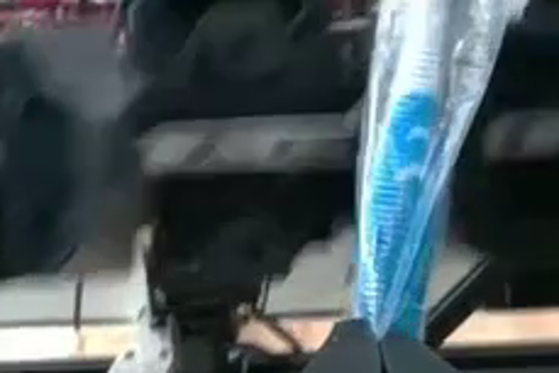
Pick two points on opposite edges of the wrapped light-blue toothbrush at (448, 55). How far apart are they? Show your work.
Actual size ~ 1.8 cm
Edges: (375, 44), (493, 63)
Apparent size = sqrt((493 - 375)**2 + (63 - 44)**2) = 120 px
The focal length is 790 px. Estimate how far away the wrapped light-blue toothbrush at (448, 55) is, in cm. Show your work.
Depth = focal length * actual size / apparent size = 790 * 1.8 / 120 = 11.8 cm
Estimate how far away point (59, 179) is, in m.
0.182
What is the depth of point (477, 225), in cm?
20.0
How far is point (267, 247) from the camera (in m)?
0.208
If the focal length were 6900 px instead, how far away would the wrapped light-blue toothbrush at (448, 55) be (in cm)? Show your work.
Depth = focal length * actual size / apparent size = 6900 * 1.8 / 120 = 103.5 cm
